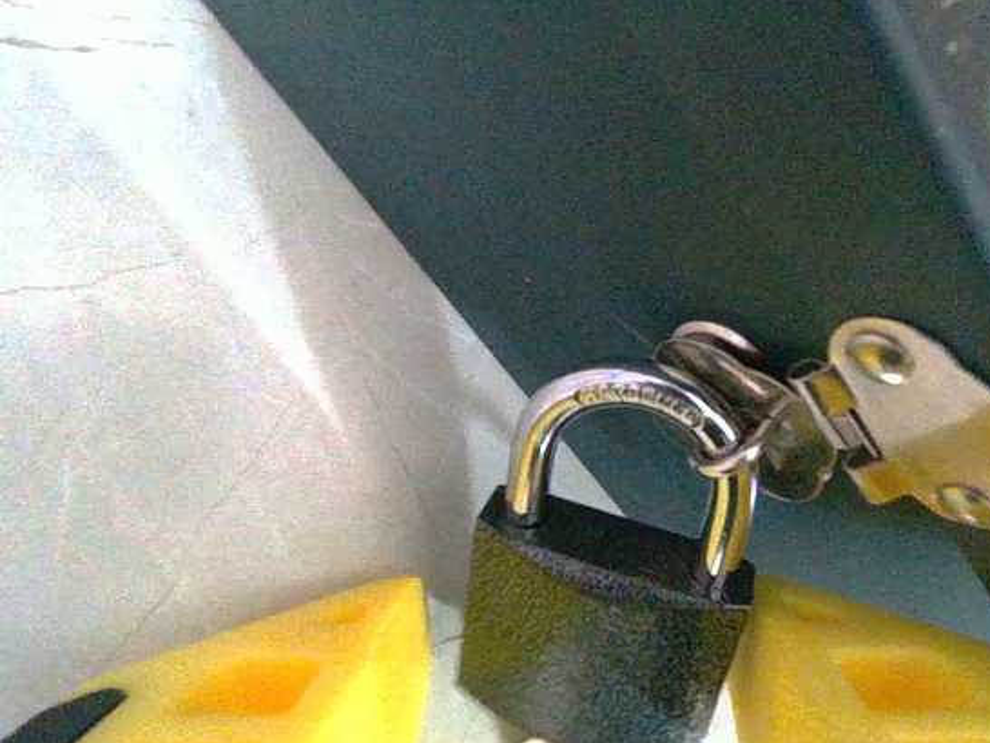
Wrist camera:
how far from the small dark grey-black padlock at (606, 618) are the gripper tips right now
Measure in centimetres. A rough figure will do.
I'd put it at 2 cm.
